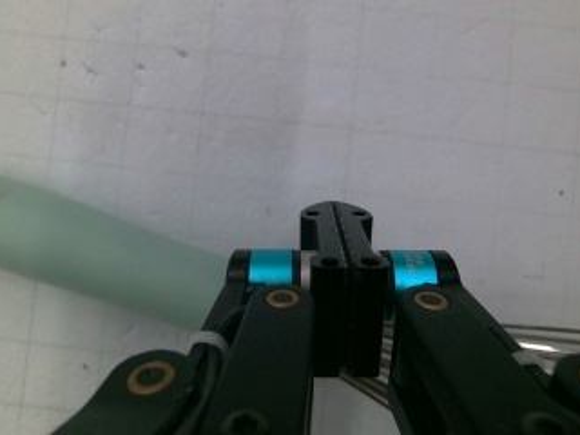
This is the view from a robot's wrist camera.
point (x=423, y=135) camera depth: 12.4 cm
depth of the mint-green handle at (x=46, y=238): 12.3 cm
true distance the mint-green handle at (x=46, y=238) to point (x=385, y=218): 10.6 cm
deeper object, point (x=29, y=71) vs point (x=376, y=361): point (x=29, y=71)
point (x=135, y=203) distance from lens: 12.5 cm
